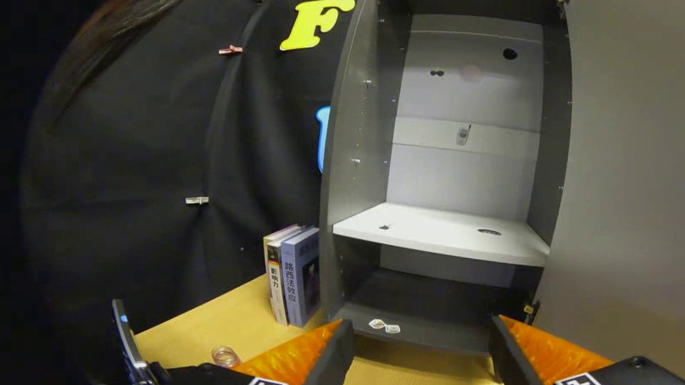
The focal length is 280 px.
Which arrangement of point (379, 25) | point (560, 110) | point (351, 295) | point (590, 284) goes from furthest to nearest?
point (351, 295) > point (379, 25) > point (560, 110) > point (590, 284)

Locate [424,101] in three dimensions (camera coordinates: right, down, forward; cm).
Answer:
(18.0, -24.5, 58.3)

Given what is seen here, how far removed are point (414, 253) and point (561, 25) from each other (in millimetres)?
670

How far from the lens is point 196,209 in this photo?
90.3 cm

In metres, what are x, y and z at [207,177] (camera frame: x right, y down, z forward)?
(-0.521, -0.066, 0.942)

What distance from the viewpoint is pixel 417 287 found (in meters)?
0.568

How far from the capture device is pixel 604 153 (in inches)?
6.83

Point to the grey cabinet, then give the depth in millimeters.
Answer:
(452,230), 426 millimeters

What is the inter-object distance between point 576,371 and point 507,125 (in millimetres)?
590

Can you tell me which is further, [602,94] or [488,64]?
[488,64]

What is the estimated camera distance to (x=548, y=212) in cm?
36.5

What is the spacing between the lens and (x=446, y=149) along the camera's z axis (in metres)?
0.571

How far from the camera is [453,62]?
21.41 inches

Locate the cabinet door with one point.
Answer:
(672, 170)

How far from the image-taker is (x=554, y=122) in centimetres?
37.5

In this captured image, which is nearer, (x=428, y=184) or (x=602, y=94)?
(x=602, y=94)

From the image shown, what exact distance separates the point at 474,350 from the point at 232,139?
1.011 meters

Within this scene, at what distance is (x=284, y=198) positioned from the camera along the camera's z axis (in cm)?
89.6

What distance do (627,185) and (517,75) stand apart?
48.8cm
